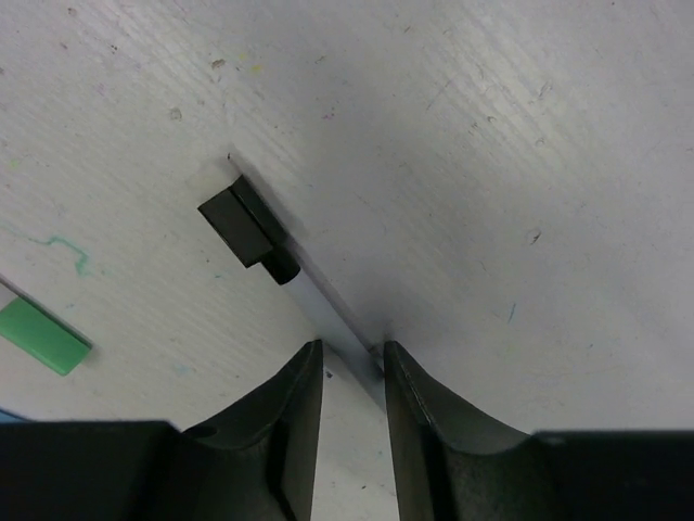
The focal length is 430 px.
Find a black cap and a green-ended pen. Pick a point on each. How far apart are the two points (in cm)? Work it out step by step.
Black cap: at (240, 216), depth ≈ 12.1 cm
Green-ended pen: at (35, 331), depth ≈ 14.8 cm
Difference across the image ≈ 8.8 cm
Depth difference = 14.8 - 12.1 = 2.7 cm
Straight-line distance = √(difference across the image² + depth difference²) = √(8.8² + 2.7²) = 9.2 cm
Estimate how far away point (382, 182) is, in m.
0.123
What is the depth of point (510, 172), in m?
0.120
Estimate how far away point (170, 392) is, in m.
0.167
